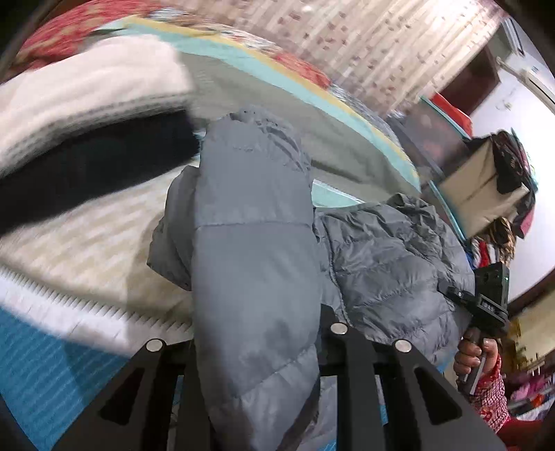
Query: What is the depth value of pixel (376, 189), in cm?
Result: 69.9
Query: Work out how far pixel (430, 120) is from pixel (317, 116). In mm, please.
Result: 1142
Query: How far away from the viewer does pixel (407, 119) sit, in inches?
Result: 46.5
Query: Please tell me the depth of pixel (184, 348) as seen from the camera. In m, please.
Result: 0.076
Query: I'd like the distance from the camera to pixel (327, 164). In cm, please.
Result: 55.1
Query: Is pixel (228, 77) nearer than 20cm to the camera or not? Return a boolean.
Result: False
